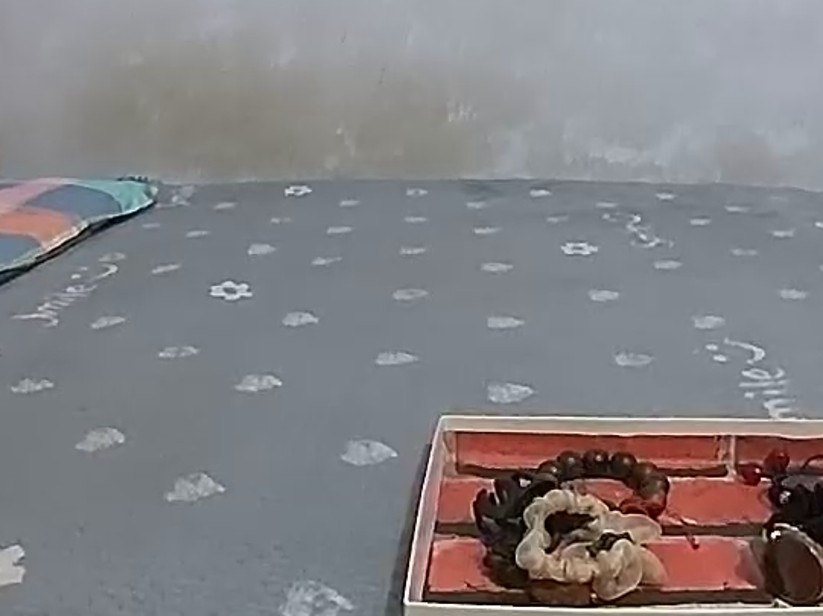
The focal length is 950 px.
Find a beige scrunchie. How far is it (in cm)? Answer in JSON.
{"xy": [601, 557], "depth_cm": 50.6}
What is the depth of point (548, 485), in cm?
54.9
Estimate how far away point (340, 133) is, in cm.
171.3
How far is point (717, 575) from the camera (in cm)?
52.3
